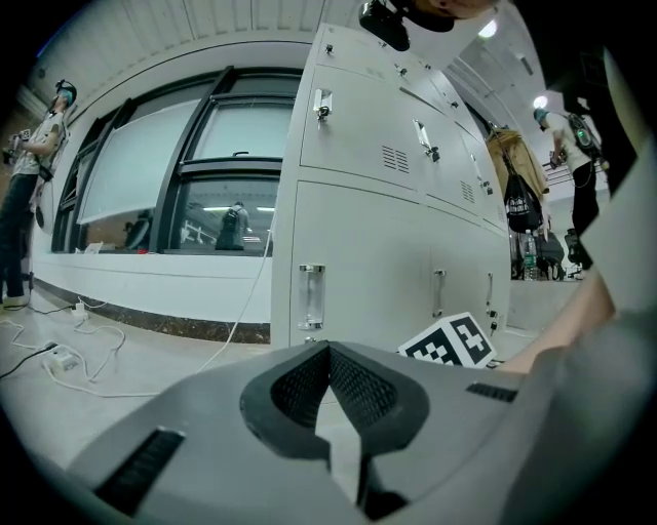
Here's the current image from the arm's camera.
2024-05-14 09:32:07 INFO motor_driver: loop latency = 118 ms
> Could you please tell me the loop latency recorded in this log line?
118 ms
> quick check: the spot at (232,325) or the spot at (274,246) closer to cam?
the spot at (274,246)
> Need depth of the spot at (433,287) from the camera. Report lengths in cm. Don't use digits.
thirty-one centimetres
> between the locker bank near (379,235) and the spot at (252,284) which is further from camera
the spot at (252,284)
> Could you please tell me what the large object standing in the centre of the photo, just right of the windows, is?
It is a bank of metal lockers.
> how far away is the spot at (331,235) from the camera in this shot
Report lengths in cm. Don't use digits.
twenty-six centimetres
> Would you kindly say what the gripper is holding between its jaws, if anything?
Nothing, it's empty.
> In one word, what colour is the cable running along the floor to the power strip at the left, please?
White
